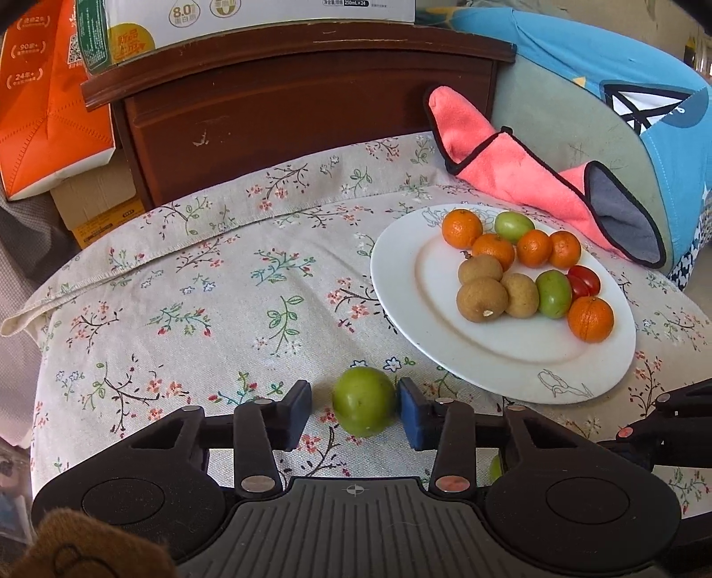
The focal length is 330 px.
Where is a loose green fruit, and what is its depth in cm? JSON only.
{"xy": [364, 407], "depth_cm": 13.8}
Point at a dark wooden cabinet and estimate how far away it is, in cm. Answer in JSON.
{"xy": [289, 111], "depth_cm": 27.6}
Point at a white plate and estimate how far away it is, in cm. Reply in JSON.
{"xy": [512, 356], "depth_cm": 17.6}
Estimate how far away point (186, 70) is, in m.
0.192
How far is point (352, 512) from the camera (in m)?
0.052
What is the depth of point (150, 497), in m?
0.048
